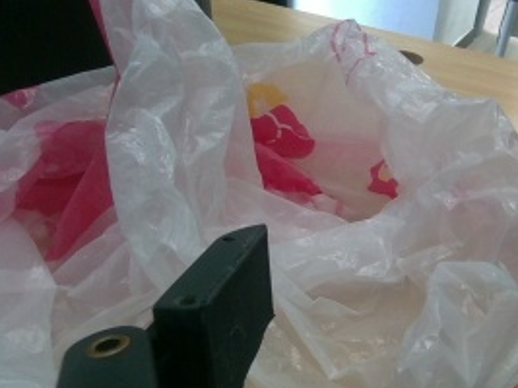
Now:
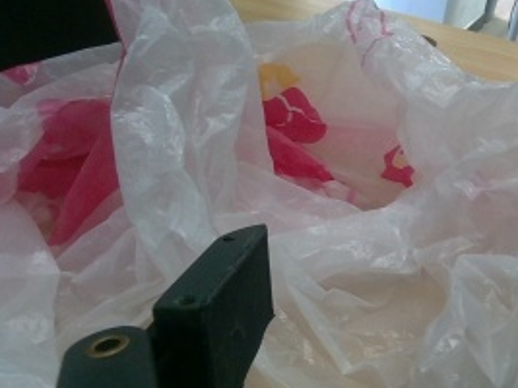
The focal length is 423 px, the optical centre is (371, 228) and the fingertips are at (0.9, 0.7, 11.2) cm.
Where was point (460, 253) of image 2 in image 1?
[440, 260]
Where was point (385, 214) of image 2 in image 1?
[369, 225]
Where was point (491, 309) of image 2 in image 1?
[468, 313]
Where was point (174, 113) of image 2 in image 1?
[165, 133]
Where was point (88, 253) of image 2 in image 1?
[83, 267]
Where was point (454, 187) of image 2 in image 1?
[435, 198]
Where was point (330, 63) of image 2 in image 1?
[317, 81]
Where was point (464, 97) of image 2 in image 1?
[442, 113]
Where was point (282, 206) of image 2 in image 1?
[271, 219]
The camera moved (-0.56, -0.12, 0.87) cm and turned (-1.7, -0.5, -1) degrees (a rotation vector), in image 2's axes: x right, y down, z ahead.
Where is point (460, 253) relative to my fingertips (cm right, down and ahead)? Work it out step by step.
In image 1: (440, 260)
Lens distortion: small
Without the rotation = (440, 260) rotated by (1.7, 0.5, 1) degrees = (443, 249)
Parallax in x = 443 - 460 = -17 px
Pixels from centre = 443 - 371 = 72 px
Depth = (focal length * move right - pixels from centre * move ahead) / parallax = (423 * (-0.56) - 72 * 0.87) / (-17) = (-236.88 - 62.64) / (-17) = -299.52 / (-17) = 17.6 cm
Right of the camera = (x - centre x) * depth / focal length = (460 - 371) * 17.6 / 423 = 3.7 cm
Down from the camera = (y - centre y) * depth / focal length = (253 - 228) * 17.6 / 423 = 1.0 cm
From the fingertips = (right, down, depth) - fingertips = (3.7, 1.0, 17.6) - (0.9, 0.7, 11.2) = (2.8, 0.3, 6.4) cm
Between the fingers? no
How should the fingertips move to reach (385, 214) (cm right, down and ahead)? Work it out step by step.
In image 1: (369, 225)
Lens distortion: small
Without the rotation = (369, 225) rotated by (1.7, 0.5, 1) degrees = (373, 212)
Parallax in x = 373 - 385 = -12 px
Pixels from centre = 373 - 371 = 2 px
Depth = (focal length * move right - pixels from centre * move ahead) / parallax = (423 * (-0.56) - 2 * 0.87) / (-12) = (-236.88 - 1.74) / (-12) = -238.62 / (-12) = 19.9 cm
Right of the camera = (x - centre x) * depth / focal length = (385 - 371) * 19.9 / 423 = 0.7 cm
Down from the camera = (y - centre y) * depth / focal length = (214 - 228) * 19.9 / 423 = -0.7 cm
From the fingertips = (right, down, depth) - fingertips = (0.7, -0.7, 19.9) - (0.9, 0.7, 11.2) = (-0.2, -1.4, 8.7) cm
Between the fingers? no
